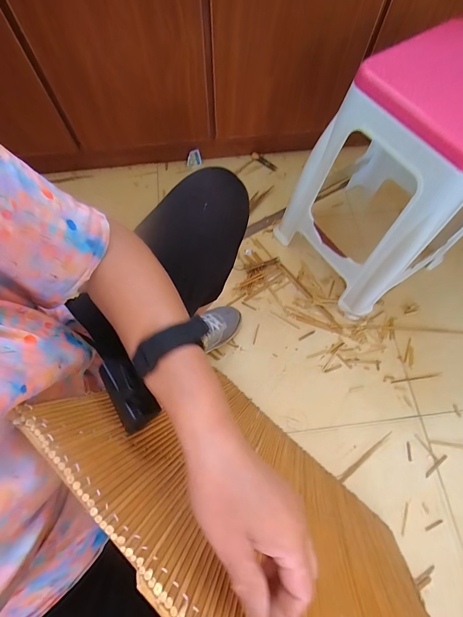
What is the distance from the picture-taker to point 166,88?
2.411 ft

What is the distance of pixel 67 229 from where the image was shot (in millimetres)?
250

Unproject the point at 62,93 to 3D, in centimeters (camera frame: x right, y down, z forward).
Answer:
(-38.9, -49.4, 70.2)

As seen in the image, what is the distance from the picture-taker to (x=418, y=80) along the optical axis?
0.588 metres

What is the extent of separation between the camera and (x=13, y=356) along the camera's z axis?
21.7 cm

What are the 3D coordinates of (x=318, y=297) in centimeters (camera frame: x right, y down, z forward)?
(22.5, -2.9, 78.6)

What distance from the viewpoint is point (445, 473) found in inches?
25.82

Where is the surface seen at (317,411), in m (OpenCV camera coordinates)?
(0.200, 0.238, 0.705)

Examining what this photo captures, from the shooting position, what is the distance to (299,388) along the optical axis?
0.723 meters

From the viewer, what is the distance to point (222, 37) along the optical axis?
0.613m

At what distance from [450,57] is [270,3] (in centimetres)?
37.8

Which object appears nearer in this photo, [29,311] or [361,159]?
[29,311]

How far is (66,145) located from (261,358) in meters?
0.761

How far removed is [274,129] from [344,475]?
2.894ft

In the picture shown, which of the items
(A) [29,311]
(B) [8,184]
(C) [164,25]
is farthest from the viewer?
(C) [164,25]

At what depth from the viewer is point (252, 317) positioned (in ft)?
2.565

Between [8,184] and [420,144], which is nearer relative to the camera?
[8,184]

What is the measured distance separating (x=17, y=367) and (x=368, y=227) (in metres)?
0.896

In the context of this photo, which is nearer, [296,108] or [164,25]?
[164,25]

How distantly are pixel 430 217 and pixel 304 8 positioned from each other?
1.159 ft

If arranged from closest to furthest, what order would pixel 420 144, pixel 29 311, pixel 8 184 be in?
pixel 8 184 → pixel 29 311 → pixel 420 144

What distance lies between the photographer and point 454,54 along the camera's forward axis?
1.800 ft

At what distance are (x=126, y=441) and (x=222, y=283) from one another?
0.325m
